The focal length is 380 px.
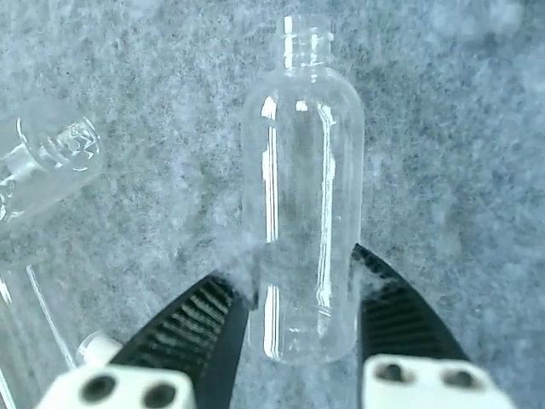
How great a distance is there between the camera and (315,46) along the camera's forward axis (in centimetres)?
13.9

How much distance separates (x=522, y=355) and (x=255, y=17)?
6.10 inches

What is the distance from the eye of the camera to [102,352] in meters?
0.185

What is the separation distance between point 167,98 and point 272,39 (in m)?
0.053

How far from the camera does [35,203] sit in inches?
8.03

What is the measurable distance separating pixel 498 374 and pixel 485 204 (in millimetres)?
60

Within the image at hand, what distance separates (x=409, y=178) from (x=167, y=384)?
0.102m

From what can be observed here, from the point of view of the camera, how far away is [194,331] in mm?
95

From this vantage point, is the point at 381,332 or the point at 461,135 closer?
the point at 381,332

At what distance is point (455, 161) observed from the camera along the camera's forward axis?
0.425 ft

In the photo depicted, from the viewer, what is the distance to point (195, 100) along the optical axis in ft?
0.535

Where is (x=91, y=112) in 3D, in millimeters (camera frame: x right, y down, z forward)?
(-86, -43, 184)

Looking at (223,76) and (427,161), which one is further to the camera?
(223,76)

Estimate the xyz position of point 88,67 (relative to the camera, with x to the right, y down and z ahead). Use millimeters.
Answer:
(-86, -64, 181)

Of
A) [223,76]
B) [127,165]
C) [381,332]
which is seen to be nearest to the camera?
[381,332]

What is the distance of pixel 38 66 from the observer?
0.631ft

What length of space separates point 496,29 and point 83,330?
22.5cm

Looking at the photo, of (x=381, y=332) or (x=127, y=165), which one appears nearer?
(x=381, y=332)

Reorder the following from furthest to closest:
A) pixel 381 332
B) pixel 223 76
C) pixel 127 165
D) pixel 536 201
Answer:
pixel 127 165 → pixel 223 76 → pixel 536 201 → pixel 381 332

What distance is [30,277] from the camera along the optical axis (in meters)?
0.213

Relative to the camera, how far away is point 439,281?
0.137m

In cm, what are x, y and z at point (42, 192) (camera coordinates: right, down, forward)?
(-11.9, -0.5, 20.0)

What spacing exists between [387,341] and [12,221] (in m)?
0.211
